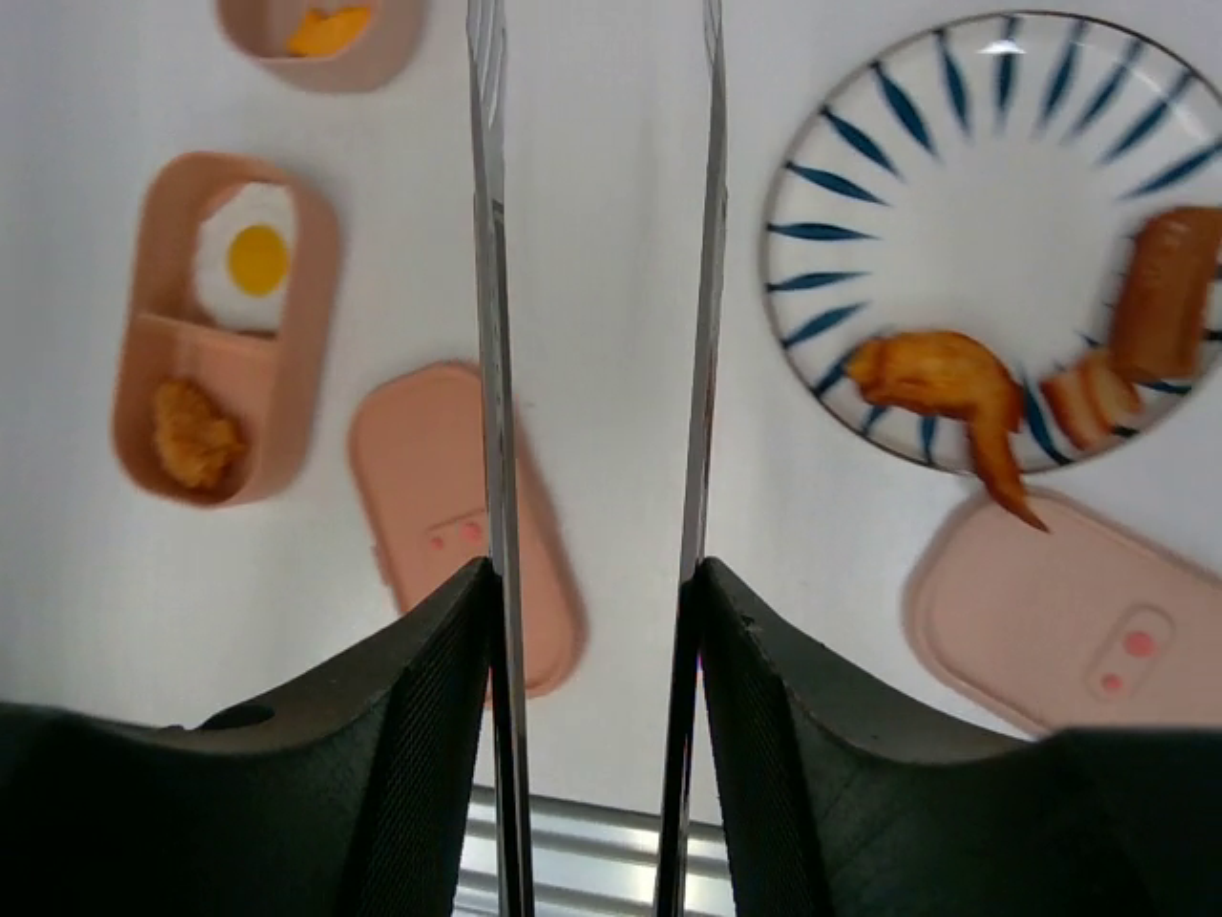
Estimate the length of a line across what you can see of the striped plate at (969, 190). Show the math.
Actual size ≈ 15.9 cm
Edges: (802, 126), (1115, 298)
Apparent size = √((1115 − 802)² + (298 − 126)²) = 357 px
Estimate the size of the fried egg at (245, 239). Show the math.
Actual size ≈ 8.2 cm
Edges: (233, 328), (253, 185)
Apparent size = √((253 − 233)² + (328 − 185)²) = 144 px
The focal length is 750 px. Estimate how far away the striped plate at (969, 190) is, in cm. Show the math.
Distance from the camera = focal length × actual size / apparent size = 750 × 15.9 / 357 = 33.4 cm
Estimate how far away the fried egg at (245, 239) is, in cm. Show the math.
Distance from the camera = focal length × actual size / apparent size = 750 × 8.2 / 144 = 42.7 cm
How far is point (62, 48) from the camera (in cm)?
46.4
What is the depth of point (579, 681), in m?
0.40
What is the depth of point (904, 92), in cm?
34.1
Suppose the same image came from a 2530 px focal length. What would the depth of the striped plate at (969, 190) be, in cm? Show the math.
Distance from the camera = focal length × actual size / apparent size = 2530 × 15.9 / 357 = 112.7 cm
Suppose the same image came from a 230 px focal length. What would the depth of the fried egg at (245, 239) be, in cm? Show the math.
Distance from the camera = focal length × actual size / apparent size = 230 × 8.2 / 144 = 13.1 cm
